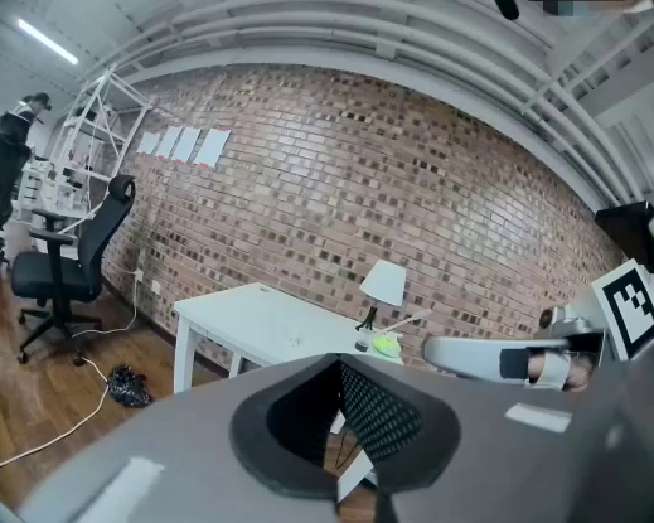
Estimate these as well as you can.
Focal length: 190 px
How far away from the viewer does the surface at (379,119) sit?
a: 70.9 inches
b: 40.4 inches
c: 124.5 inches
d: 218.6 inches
b
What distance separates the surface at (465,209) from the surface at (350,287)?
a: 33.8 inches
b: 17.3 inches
a
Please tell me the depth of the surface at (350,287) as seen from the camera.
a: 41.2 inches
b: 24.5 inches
a
